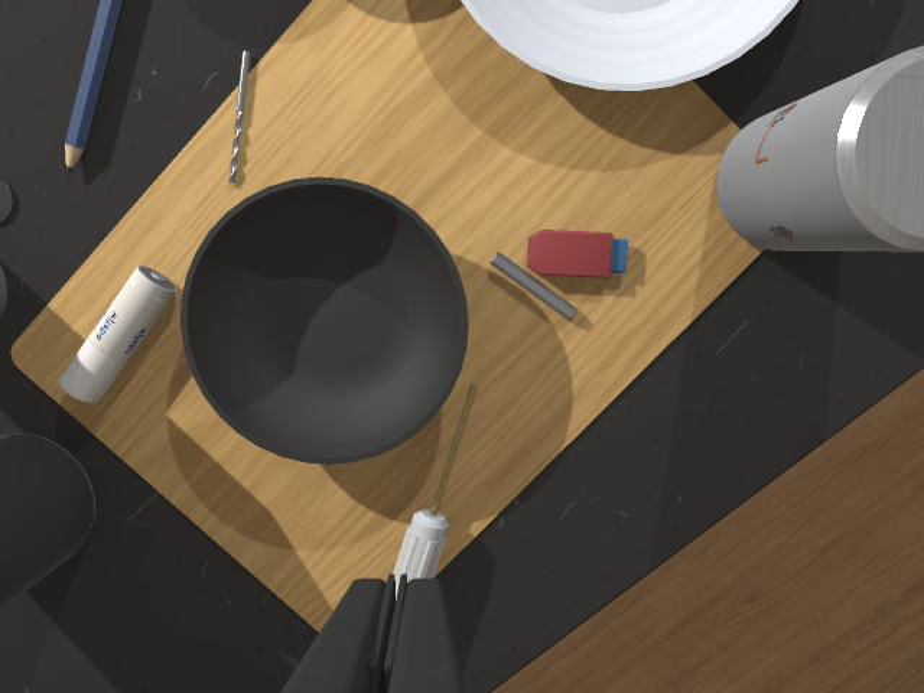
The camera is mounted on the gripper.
Need to align with the drill bit seen at (240, 113): what's my horizontal and vertical correction? -> Left: 9.6cm, up: 12.1cm.
Align with the plug: left or right? -> Right.
Should the jaws be shifted right to match up with the pencil? -> No.
How far are the fingers' ends from the can seen at (833, 166)? -> 20.5cm.
To get the surface at (152, 633) straight ahead of the gripper, up or down in its camera view? -> Down.
